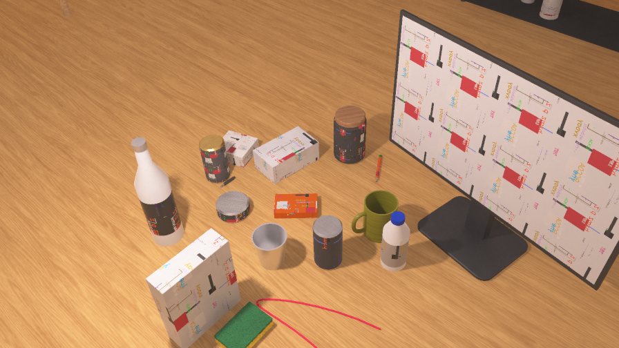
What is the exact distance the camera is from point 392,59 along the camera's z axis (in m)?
1.901

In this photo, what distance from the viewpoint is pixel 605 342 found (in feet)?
3.667

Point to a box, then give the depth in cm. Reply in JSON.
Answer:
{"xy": [286, 155], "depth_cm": 146.6}

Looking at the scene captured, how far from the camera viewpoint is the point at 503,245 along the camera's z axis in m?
1.291

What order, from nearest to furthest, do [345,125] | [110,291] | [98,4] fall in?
[110,291] → [345,125] → [98,4]

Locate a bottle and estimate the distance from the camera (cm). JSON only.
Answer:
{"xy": [156, 197], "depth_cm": 122.3}

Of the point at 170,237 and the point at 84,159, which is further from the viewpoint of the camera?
the point at 84,159

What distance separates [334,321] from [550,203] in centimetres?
49.9

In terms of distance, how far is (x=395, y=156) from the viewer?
154.2cm

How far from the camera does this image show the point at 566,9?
2099 mm

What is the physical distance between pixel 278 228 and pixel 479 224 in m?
0.468

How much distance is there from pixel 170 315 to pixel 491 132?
0.723 metres

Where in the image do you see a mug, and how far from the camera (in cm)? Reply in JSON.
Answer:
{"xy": [372, 219], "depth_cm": 127.3}

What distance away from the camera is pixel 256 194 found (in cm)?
145.4

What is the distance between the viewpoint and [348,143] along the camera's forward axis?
1.466 metres

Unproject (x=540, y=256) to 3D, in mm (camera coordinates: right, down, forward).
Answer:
(535, 191, 1277)

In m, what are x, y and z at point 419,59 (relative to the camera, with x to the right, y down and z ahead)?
(0.237, -0.246, 1.186)

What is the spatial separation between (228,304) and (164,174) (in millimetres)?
321

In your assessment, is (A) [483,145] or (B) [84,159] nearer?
(A) [483,145]

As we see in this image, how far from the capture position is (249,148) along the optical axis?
1.530m
